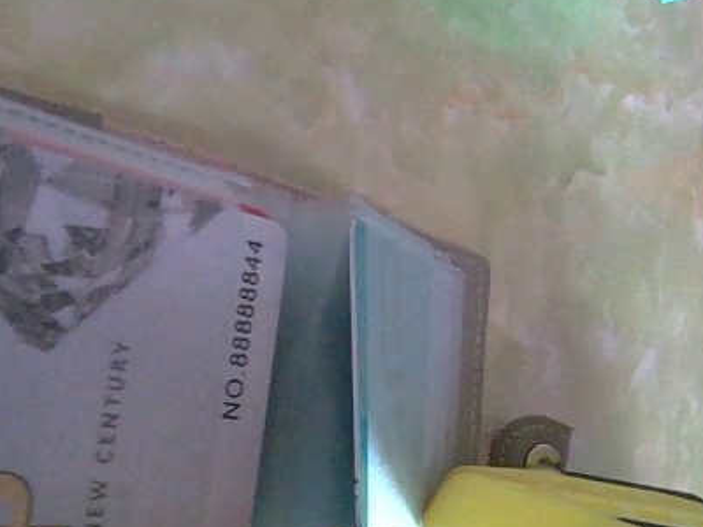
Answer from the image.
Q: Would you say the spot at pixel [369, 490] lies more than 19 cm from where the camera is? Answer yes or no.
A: No
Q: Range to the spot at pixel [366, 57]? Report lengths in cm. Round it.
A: 14 cm
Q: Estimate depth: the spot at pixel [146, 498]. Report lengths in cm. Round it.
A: 9 cm
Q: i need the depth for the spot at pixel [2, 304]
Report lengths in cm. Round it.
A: 8 cm
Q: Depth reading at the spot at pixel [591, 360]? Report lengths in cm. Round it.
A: 21 cm
